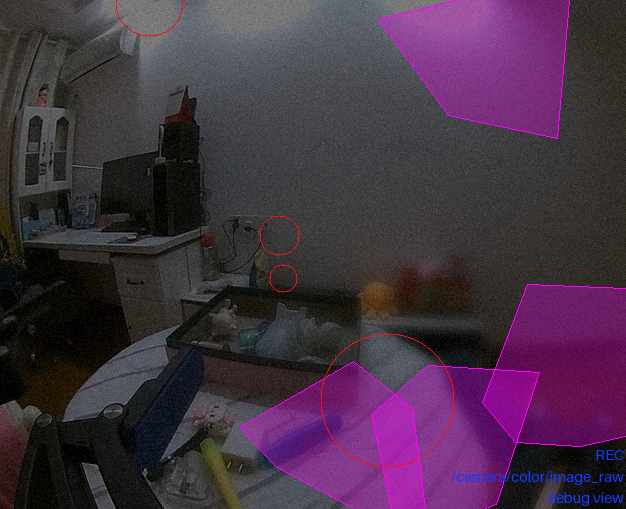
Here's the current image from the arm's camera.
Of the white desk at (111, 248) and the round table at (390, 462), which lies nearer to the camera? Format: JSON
{"answer": "round table"}
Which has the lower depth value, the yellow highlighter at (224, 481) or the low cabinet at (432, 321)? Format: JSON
{"answer": "yellow highlighter"}
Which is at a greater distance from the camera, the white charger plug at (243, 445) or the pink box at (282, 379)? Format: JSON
{"answer": "pink box"}
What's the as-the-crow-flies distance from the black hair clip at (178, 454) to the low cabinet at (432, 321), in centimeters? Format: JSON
{"answer_cm": 119.4}
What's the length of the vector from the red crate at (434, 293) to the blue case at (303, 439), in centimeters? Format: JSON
{"answer_cm": 118.2}
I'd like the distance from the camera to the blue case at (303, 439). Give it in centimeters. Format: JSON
{"answer_cm": 26.1}
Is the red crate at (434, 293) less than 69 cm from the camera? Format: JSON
{"answer": false}
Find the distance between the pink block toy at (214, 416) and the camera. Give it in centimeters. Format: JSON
{"answer_cm": 27.3}
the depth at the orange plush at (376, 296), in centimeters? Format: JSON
{"answer_cm": 125.2}
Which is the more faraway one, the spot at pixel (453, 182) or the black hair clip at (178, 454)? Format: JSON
{"answer": "spot at pixel (453, 182)"}
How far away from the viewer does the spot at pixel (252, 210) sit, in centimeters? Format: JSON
{"answer_cm": 154.4}
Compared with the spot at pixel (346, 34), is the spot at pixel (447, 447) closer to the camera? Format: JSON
{"answer": true}
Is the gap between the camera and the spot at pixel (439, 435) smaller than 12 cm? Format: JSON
{"answer": false}
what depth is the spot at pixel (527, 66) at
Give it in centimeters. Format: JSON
{"answer_cm": 108.6}
